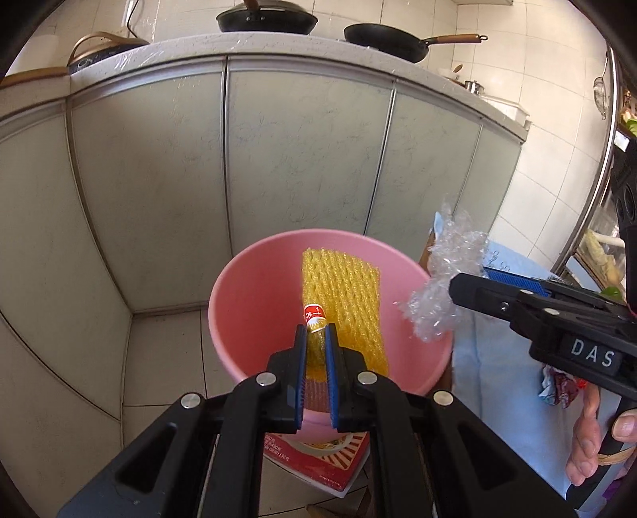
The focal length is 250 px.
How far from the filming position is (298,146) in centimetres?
50.3

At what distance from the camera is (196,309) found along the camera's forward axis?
0.721 metres

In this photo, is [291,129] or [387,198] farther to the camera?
[387,198]

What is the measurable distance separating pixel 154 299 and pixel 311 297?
70.5 cm

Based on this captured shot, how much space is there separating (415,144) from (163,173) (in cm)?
64.6

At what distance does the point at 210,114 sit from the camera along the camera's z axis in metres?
0.391

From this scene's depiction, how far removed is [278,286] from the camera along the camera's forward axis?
0.301 meters

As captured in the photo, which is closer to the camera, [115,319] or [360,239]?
[360,239]

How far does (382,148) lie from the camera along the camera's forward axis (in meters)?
0.567

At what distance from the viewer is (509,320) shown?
8.9cm

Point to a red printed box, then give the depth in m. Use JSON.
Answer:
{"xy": [318, 458], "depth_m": 0.281}

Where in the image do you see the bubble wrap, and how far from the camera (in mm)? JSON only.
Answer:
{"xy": [446, 287], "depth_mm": 133}

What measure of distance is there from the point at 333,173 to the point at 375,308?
50.6cm

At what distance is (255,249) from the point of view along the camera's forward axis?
254 millimetres

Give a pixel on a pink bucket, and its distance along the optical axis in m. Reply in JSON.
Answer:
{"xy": [255, 319], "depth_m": 0.272}

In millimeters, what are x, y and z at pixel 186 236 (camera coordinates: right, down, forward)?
(-326, -84, 550)

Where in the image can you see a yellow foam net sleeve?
[342,290]

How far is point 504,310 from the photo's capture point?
92 millimetres

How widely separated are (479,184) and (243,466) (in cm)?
104.7

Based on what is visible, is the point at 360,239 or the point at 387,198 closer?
the point at 360,239

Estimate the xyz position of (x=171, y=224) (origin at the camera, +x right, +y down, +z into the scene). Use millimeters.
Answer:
(-351, -111, 513)
